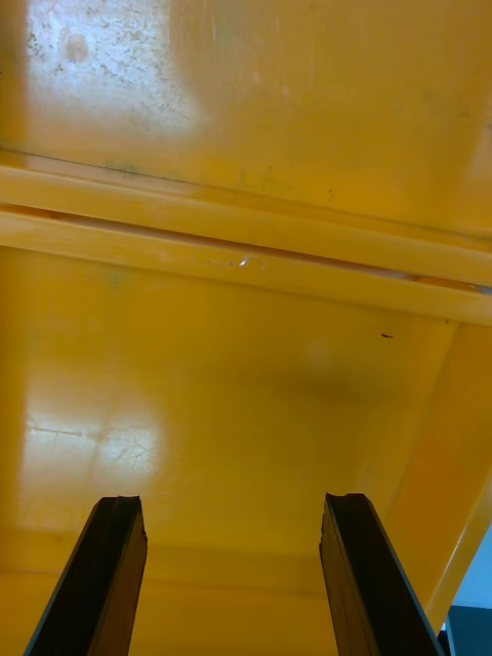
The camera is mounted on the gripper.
### How far away does the surface at column 211, row 589 sit from the point where this was shot? Use m. Round it.
Approx. 0.33 metres.

### How far away does the surface at column 476, row 387 sit from the point where this was shot? Use m. Round it.
Approx. 0.24 metres.

### How far away does the surface at column 255, row 379 sit from the point where this was shot? Use m. Round it.
Approx. 0.27 metres.

### How far away does the surface at column 127, row 453 sit from the point where this was shot? Use m. Round it.
Approx. 0.28 metres.

### How far away does the surface at column 445, row 316 sit from the point where this was shot? Use m. Round it.
Approx. 0.19 metres.

### How far away does the surface at column 417, row 156 sit from the point where this was shot? Use m. Round it.
Approx. 0.23 metres.

